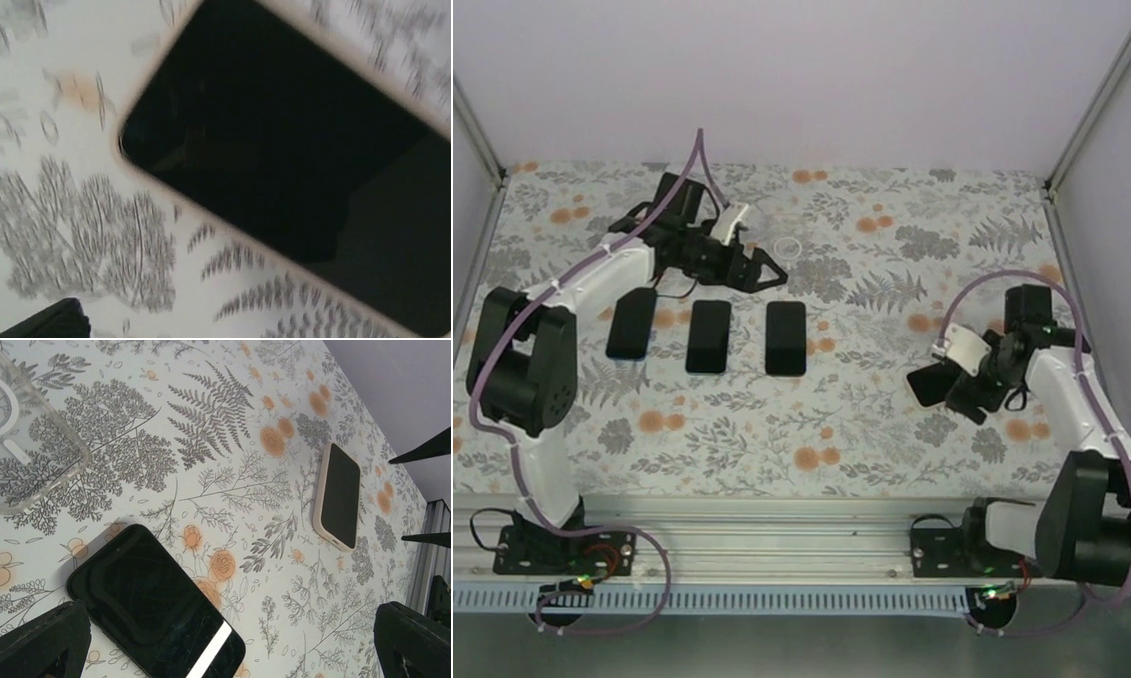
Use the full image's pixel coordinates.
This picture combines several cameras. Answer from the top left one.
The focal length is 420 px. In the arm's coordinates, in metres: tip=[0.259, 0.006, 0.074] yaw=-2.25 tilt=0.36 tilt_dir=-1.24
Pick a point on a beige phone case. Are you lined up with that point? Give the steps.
Beige phone case: pixel (326, 162)
Where the gripper would land: (264, 251)
Error right in the image ≈ 0.023 m
Error up in the image ≈ 0.030 m
Image right, in the arm's axes = (cos(yaw), sin(yaw)) = (cos(-2.25), sin(-2.25)) = (-0.628, -0.778)
Image up, in the arm's axes = (-sin(yaw), cos(yaw)) = (0.778, -0.628)
Move = error right · image right + error up · image up = 0.023 · (-0.628, -0.778) + 0.030 · (0.778, -0.628) = (0.009, -0.037) m
New position = tip + move = (0.259, 0.006) + (0.009, -0.037) = (0.268, -0.031) m
Length of the move = √(0.009² + (-0.037)²) = 0.038 m
Lined up (within 0.02 m)? 0.038 ≥ 0.02, so no
